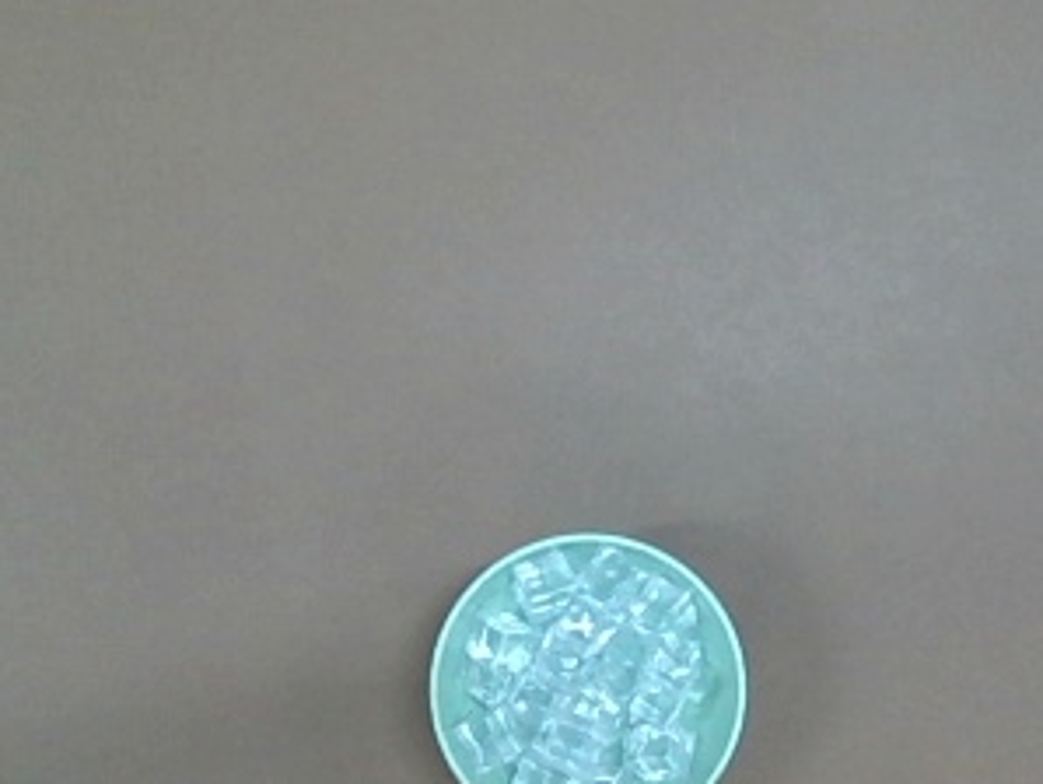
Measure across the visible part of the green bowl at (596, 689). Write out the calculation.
True size ≈ 13.4 cm
Edge pixels: (432, 689), (747, 689)
Size in pixels = 747 - 432 = 315 px
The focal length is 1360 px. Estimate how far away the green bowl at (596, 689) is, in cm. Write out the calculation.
Depth = focal length × true size / size in pixels = 1360 × 13.4 / 315 = 57.9 cm
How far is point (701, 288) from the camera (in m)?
0.607
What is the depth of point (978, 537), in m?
0.622
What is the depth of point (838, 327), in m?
0.610
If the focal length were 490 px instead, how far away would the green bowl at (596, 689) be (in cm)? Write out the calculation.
Depth = focal length × true size / size in pixels = 490 × 13.4 / 315 = 20.8 cm
